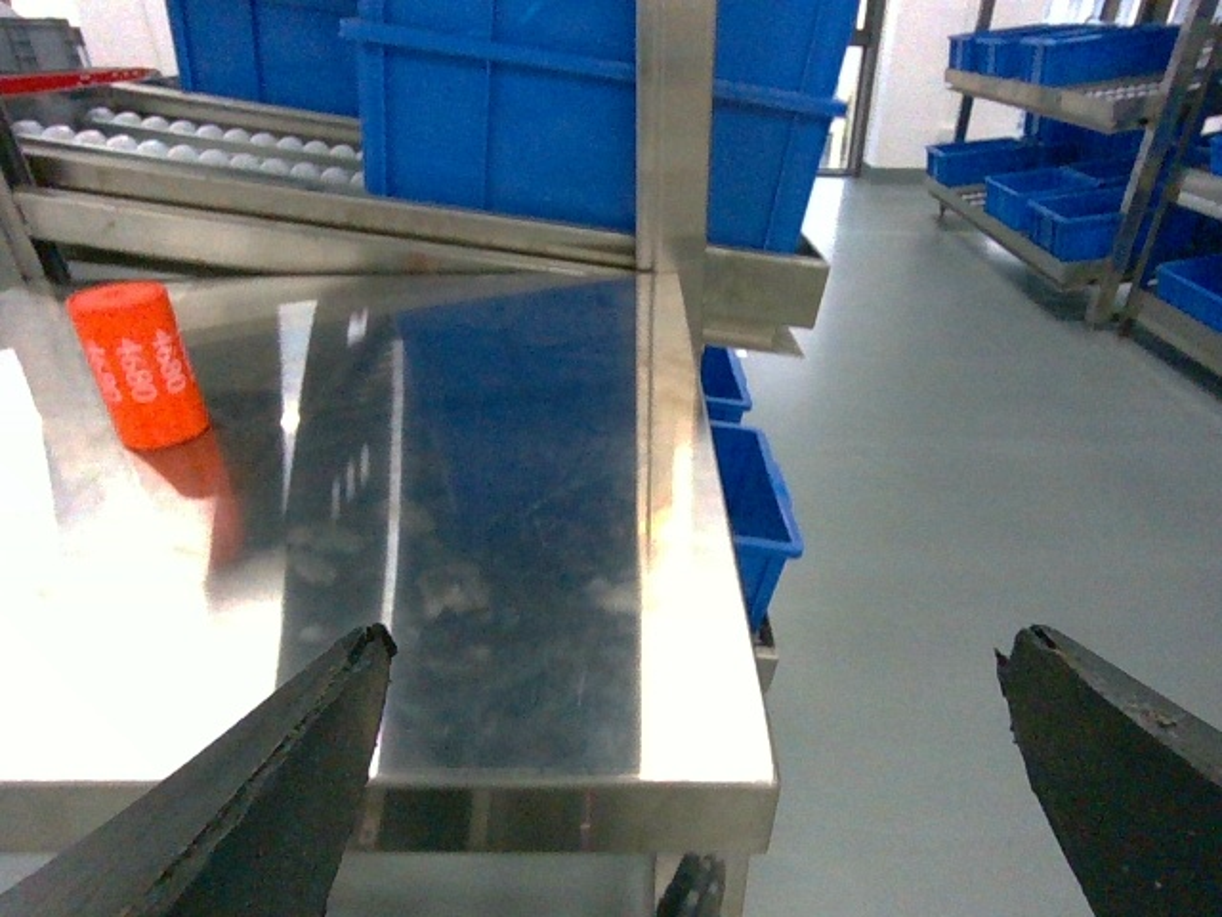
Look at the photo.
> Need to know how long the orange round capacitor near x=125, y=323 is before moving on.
9.1cm.
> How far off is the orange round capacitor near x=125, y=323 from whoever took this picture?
40.0cm.
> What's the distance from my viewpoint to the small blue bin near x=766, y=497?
119.3cm.
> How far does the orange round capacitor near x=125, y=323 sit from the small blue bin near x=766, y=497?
93.5cm.
